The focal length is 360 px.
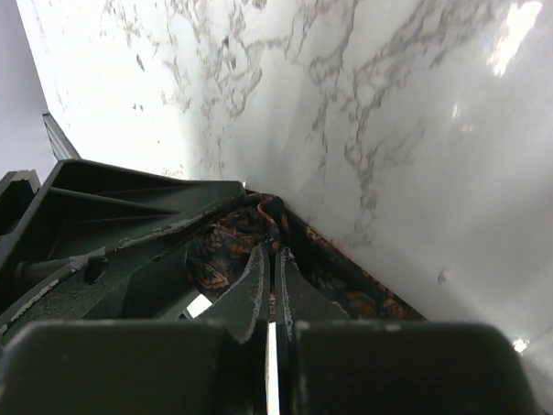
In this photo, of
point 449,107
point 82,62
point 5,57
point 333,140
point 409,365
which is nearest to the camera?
point 409,365

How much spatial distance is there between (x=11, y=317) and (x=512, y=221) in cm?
12.7

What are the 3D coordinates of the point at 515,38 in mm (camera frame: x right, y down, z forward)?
(51, -36, 75)

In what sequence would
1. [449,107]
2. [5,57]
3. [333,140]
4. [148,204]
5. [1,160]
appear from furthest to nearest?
1. [1,160]
2. [5,57]
3. [148,204]
4. [333,140]
5. [449,107]

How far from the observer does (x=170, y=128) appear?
0.224 meters

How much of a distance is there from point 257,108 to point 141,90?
0.126 metres

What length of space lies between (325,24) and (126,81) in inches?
7.47

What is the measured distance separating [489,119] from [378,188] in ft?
0.131

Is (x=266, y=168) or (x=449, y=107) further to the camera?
(x=266, y=168)

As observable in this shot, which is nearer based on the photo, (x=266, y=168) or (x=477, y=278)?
(x=477, y=278)

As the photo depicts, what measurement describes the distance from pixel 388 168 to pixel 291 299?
52 millimetres

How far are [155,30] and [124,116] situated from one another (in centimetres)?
10.7

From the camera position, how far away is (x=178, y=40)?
179 millimetres

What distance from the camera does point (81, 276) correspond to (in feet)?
0.358

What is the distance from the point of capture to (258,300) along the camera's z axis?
0.289 feet

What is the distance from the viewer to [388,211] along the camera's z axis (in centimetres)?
11.7

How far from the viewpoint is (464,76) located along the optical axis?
8.5 cm

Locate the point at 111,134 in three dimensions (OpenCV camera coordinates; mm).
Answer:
(-152, -67, 328)

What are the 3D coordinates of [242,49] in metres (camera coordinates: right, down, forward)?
(-0.014, -0.064, 0.144)

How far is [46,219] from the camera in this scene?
0.424ft

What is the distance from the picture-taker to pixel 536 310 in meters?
0.091

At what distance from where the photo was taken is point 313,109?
4.96 inches

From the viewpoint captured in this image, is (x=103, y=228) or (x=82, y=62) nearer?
(x=103, y=228)
